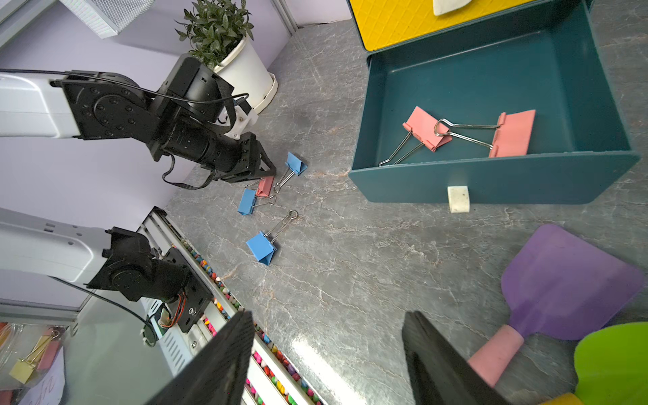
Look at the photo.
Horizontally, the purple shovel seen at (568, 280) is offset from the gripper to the right.
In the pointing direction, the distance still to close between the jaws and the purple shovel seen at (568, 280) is 9.2cm.
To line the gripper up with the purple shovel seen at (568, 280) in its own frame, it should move 21.9cm right and 6.8cm down.
